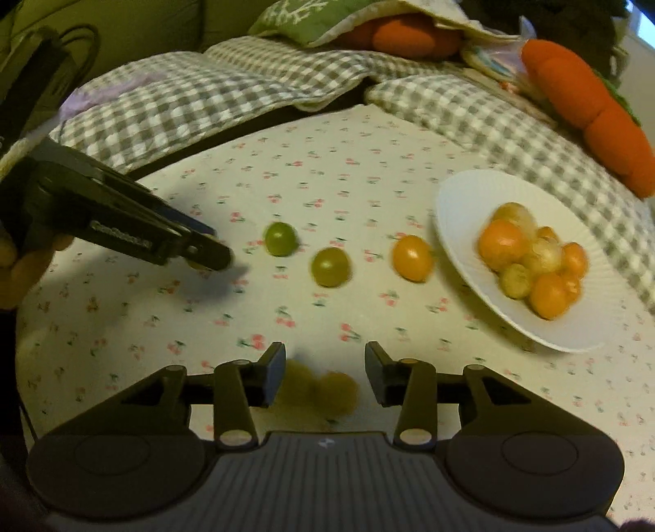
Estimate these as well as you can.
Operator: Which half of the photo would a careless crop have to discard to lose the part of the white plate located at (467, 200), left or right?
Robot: right
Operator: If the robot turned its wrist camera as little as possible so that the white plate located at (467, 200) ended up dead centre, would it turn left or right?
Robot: right
